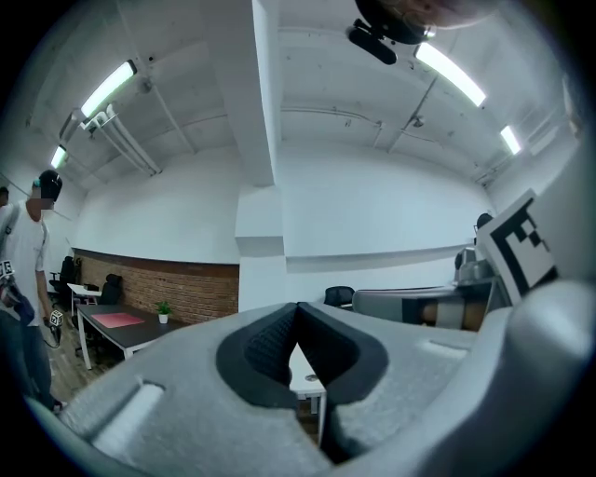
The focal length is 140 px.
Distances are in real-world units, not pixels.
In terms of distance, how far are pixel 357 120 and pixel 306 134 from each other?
72.6 cm

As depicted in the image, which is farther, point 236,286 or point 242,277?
point 236,286

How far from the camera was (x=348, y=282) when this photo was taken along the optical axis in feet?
4.50

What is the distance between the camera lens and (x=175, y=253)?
125.5cm

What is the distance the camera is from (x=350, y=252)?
4.308 feet

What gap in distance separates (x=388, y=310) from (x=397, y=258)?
1.77 meters

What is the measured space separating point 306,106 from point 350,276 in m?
2.08

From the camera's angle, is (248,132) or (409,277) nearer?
(248,132)

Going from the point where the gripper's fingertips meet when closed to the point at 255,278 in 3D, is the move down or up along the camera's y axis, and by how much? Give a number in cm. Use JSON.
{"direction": "down", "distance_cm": 31.3}

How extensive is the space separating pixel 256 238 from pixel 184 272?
104.8 centimetres

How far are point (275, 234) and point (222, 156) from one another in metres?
1.53

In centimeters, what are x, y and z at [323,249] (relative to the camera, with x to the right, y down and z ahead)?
(24.5, 12.0, 131.5)

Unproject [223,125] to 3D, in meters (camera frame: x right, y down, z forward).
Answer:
(-1.003, -1.497, 1.463)

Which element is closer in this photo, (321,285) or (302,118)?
(321,285)

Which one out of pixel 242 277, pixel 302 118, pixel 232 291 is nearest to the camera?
pixel 242 277

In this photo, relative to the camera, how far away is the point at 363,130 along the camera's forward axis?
1.64 meters

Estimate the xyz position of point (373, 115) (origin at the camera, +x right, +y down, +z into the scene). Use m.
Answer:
(1.026, -1.643, 1.405)

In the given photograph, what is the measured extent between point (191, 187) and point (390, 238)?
2.50 metres

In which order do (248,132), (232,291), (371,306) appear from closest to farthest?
(371,306), (248,132), (232,291)

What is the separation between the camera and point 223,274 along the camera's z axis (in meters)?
1.36

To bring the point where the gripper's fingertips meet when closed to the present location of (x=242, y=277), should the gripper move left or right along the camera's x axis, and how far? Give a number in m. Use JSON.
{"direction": "left", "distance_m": 0.499}

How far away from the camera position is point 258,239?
45.35 inches

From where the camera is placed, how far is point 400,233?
4.626 ft

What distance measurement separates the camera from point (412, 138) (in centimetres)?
161.7

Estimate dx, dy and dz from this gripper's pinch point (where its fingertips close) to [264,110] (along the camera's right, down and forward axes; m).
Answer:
(-0.212, -0.838, 0.577)

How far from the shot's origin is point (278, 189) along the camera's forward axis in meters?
1.29

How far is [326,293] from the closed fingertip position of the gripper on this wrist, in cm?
120.1
